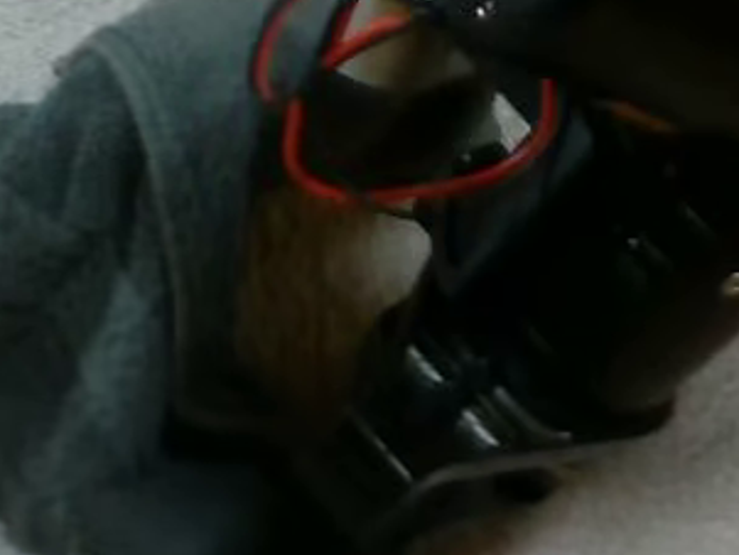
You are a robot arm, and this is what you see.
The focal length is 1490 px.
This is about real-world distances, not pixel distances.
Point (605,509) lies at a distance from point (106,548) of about 13.4 cm.
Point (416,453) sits 32.0 cm from the camera.
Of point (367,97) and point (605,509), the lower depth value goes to point (367,97).
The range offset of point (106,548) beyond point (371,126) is 5.4 cm.
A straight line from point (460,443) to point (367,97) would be 7.9 cm long.
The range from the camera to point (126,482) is 34.8 cm.
